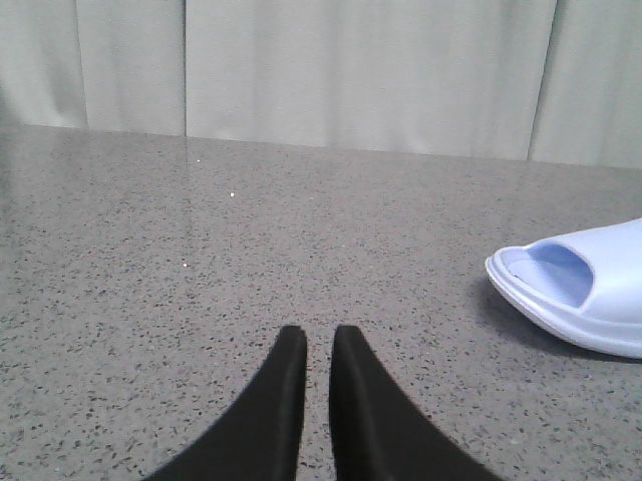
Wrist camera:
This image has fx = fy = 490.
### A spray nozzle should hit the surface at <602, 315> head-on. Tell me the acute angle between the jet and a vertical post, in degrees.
67

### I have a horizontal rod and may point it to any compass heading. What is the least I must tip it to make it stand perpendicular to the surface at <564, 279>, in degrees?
83

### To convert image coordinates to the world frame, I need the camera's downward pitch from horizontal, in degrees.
26

